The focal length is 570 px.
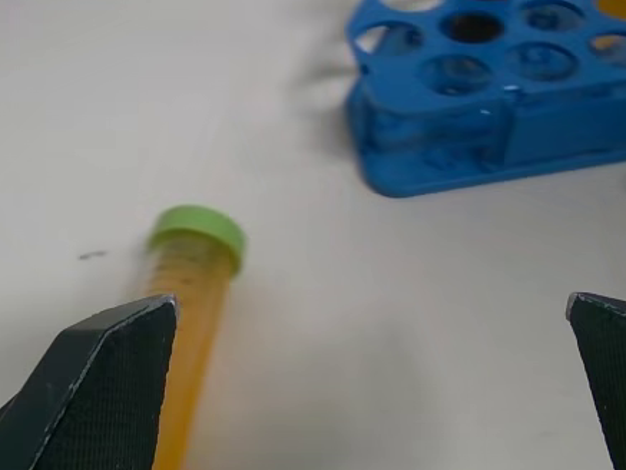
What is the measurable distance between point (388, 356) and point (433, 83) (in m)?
0.117

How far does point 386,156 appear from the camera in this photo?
0.258 m

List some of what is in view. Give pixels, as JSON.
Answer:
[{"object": "yellow tube", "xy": [189, 305]}]

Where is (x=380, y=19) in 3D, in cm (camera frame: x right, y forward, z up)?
(3.2, 27.0, 10.0)

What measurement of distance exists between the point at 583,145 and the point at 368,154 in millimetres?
93

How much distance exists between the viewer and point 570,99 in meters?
0.225

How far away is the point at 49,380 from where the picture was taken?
0.066 meters

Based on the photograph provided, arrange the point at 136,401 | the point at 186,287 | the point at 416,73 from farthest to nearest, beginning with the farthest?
the point at 416,73
the point at 186,287
the point at 136,401

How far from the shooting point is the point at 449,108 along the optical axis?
22.4 centimetres

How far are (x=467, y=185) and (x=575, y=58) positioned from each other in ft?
0.218

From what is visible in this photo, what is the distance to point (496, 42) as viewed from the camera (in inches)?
9.58

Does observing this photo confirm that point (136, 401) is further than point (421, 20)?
No

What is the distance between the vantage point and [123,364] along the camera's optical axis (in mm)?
78

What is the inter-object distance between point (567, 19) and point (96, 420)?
0.266m

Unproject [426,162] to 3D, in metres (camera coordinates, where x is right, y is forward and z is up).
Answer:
(0.051, 0.255, 0.032)

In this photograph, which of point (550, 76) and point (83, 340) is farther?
point (550, 76)

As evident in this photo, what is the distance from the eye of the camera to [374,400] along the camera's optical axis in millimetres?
187

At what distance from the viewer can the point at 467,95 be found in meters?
0.226
